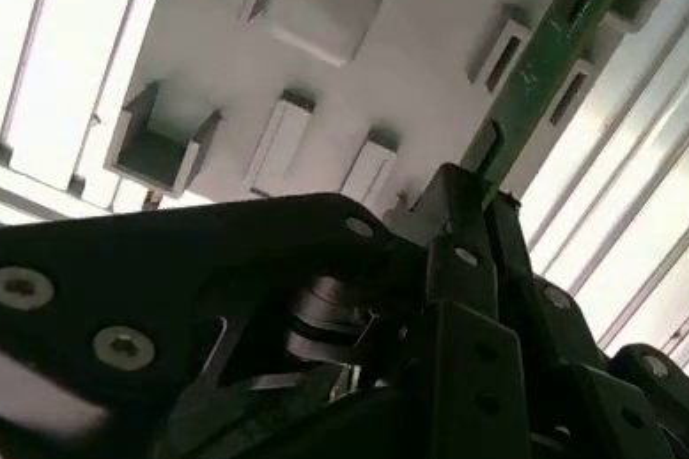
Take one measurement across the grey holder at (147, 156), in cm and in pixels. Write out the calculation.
True size ≈ 4.1 cm
Opposite edges: (118, 120), (203, 157)
Size in the image = √((203 - 118)² + (157 - 120)²) = 93 px
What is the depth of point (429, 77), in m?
0.348
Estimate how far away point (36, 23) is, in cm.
34.0
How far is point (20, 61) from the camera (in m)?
0.349
